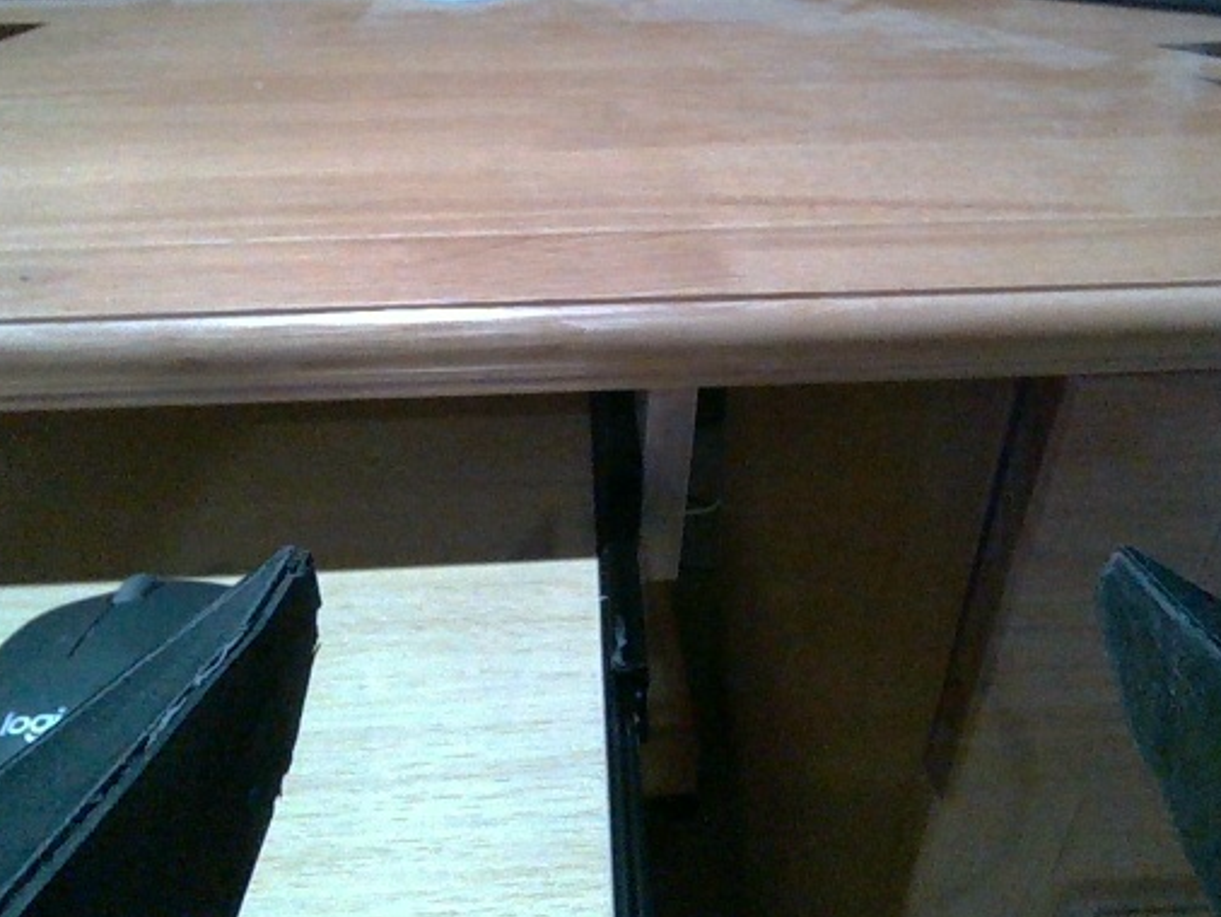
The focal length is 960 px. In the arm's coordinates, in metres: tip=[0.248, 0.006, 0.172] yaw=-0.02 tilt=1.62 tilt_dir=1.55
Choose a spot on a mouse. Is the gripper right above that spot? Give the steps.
Mouse: at (6, 722)
Where the gripper would land: (694, 829)
Offset right in the picture ≈ -0.134 m
Offset up in the picture ≈ 0.057 m
Picture right, in the arm's axes = (cos(yaw), sin(yaw)) = (cos(-0.02), sin(-0.02)) = (1.000, -0.020)
Picture up, in the arm's axes = (-sin(yaw), cos(yaw)) = (0.020, 1.000)
Move = offset right × picture right + offset up × picture up = -0.134 × (1.000, -0.020) + 0.057 × (0.020, 1.000) = (-0.133, 0.060) m
New position = tip + move = (0.248, 0.006) + (-0.133, 0.060) = (0.115, 0.066) m
Distance to move = √((-0.133)² + 0.060²) = 0.146 m
Lined up (within 0.02 m)? 0.146 ≥ 0.02, so no
